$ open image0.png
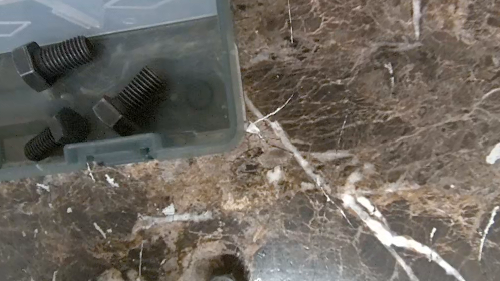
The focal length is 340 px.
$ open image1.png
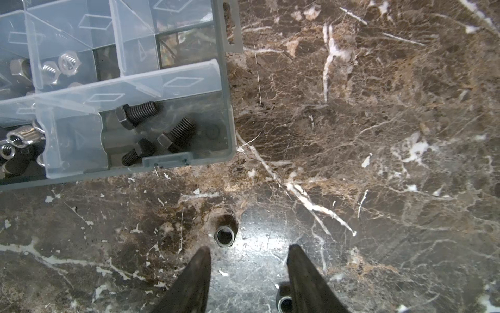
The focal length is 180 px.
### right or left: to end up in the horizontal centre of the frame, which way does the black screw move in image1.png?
right

